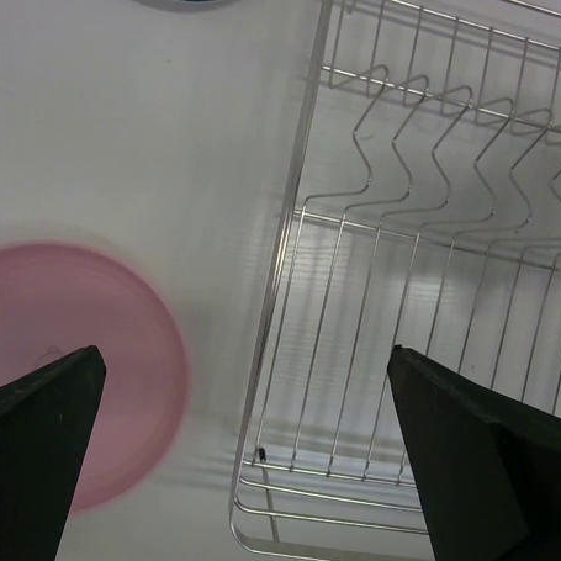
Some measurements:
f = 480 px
Q1. For someone standing in front of the camera and facing it, is the pink plate at (32,302) to their right or left?
A1. Right.

Q2. If one arm comes in from the left edge of the photo and another from the right, which arm is farther from the pink plate at (32,302), right or left?
A2. Right.

Q3. Pushing the rack at (465,142) rightward: does that bring it nearer the image centre?
A3. No.

